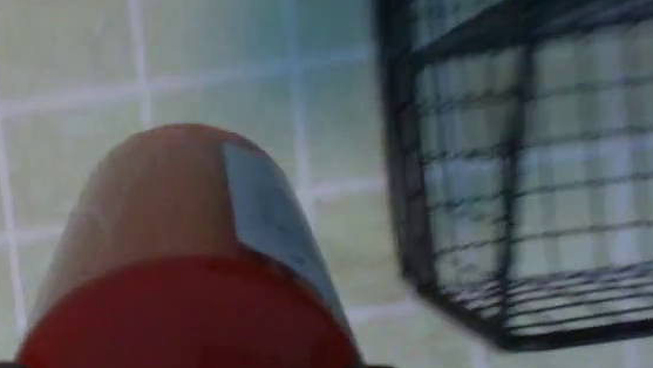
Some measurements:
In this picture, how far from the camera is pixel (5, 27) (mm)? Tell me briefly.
Close to 325 mm.
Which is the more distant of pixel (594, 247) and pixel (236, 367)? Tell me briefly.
pixel (594, 247)
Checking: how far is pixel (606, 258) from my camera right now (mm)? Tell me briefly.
Somewhere near 356 mm.
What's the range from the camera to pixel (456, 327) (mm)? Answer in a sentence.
The camera is 353 mm from pixel (456, 327).
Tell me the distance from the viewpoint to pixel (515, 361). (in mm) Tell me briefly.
356 mm.
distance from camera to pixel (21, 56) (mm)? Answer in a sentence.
The depth is 327 mm.
